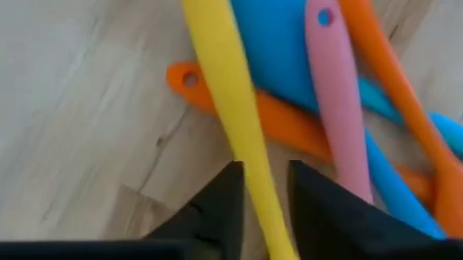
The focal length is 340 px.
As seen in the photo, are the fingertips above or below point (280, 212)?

above

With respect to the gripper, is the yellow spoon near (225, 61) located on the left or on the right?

left

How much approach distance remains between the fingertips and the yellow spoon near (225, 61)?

3.1 cm

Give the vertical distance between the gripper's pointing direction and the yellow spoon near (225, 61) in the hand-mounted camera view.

up 3.1 cm

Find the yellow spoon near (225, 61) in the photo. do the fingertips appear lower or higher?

lower

